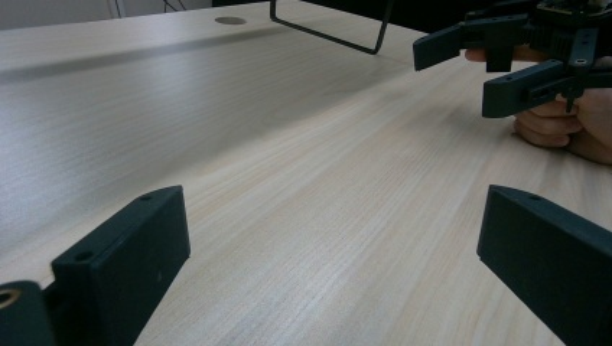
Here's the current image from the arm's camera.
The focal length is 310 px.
How far does the stand at <332, 36> lie from the point of view of this shot? In mm, please.
=> 598
Give me the depth of point <576, 242>. In mm, please.
=> 63
What's the range from the camera to point <559, 39>? In mm, please.
=> 285
